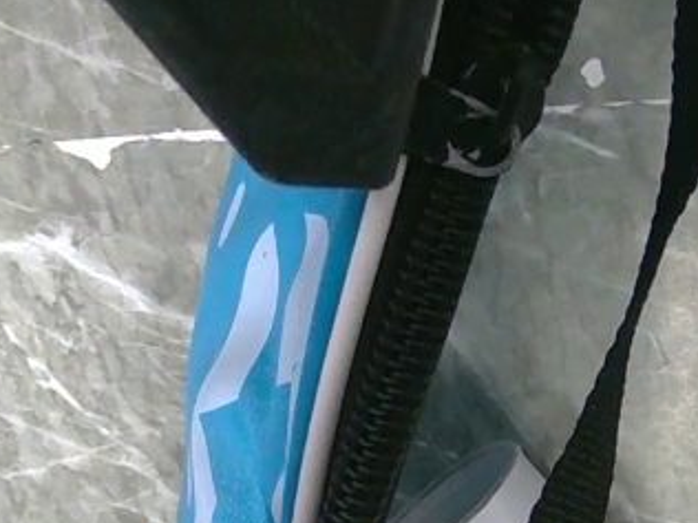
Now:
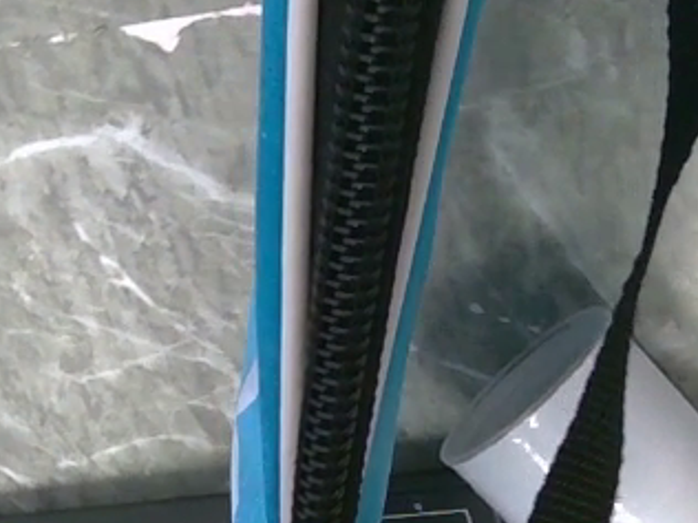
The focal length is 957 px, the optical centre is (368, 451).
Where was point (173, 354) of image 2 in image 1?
[97, 456]
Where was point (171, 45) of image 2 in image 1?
[102, 162]
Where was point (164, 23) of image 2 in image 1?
[96, 141]
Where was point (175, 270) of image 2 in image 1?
[102, 376]
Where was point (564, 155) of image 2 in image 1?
[480, 292]
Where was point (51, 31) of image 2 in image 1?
out of view
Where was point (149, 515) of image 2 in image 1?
out of view
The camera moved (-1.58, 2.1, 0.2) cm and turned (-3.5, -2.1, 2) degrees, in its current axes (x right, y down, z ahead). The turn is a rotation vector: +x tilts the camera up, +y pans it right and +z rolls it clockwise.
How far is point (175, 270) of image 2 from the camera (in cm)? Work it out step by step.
Match in image 1: (102, 376)
Lens distortion: small
Corrected for the turn = (102, 376) rotated by (3.5, 2.1, -2) degrees = (134, 327)
Parallax in y = 327 - 270 = 57 px
Pixels from centre = 327 - 451 = -124 px
Depth = (focal length * move down - pixels from centre * move ahead) / parallax = (957 * 2.1 - (-124) * 0.2) / 57 = (2009.7 - (-24.8)) / 57 = 2034.5 / 57 = 35.7 cm
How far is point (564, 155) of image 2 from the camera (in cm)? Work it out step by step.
Match in image 1: (480, 292)
Lens distortion: small
Corrected for the turn = (480, 292) rotated by (3.5, 2.1, -2) degrees = (511, 226)
Parallax in y = 226 - 155 = 71 px
Pixels from centre = 226 - 451 = -225 px
Depth = (focal length * move down - pixels from centre * move ahead) / parallax = (957 * 2.1 - (-225) * 0.2) / 71 = (2009.7 - (-45)) / 71 = 2054.7 / 71 = 28.9 cm
